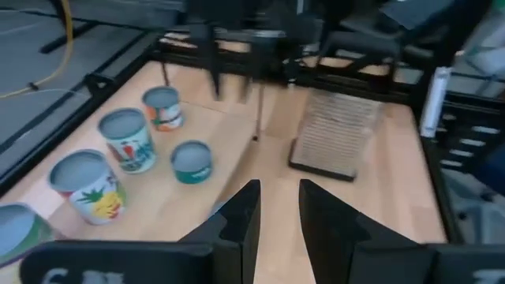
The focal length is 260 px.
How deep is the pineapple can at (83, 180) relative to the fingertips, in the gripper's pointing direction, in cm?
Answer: 17.3cm
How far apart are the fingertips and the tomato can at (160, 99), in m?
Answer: 0.390m
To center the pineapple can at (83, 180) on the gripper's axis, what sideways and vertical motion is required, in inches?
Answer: Left: 8.5in, then down: 3.5in
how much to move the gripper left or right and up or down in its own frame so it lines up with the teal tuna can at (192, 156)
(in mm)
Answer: Left: 110mm, then down: 98mm
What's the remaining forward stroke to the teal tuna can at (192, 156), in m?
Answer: 0.274m
